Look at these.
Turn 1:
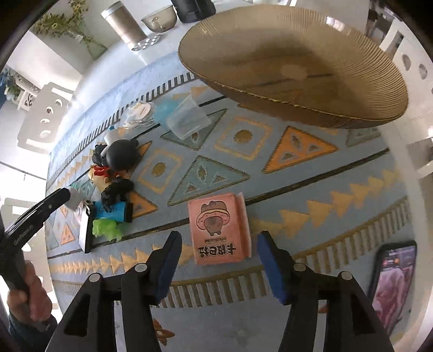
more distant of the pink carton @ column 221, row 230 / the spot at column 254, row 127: the spot at column 254, row 127
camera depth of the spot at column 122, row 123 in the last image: 198 millimetres
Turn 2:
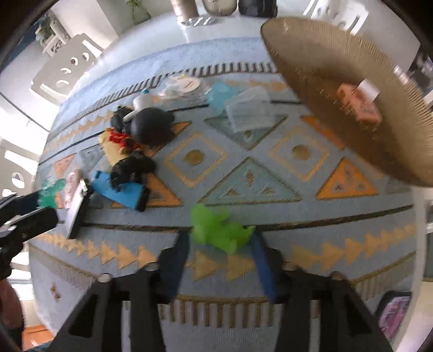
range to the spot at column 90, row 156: 177 millimetres
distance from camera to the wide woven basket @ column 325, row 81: 156 millimetres
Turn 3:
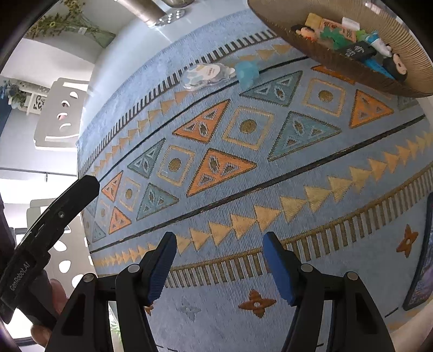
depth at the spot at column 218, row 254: 175 millimetres
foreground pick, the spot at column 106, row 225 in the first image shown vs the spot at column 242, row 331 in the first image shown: the spot at column 242, row 331 in the first image shown
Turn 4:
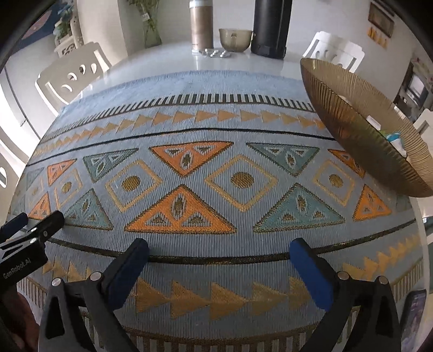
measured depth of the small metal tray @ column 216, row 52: 351 millimetres
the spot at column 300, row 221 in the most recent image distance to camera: 119 millimetres
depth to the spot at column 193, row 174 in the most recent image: 141 millimetres
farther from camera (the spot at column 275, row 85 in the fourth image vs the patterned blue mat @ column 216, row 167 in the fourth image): the spot at column 275, row 85 in the fourth image
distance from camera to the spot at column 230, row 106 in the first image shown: 173 millimetres
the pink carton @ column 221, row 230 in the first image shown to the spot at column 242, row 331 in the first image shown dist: 109 millimetres
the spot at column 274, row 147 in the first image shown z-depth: 151 millimetres
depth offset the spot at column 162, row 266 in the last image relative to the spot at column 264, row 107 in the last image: -92 millimetres
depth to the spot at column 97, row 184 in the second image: 147 millimetres
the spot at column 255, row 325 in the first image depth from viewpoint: 118 millimetres
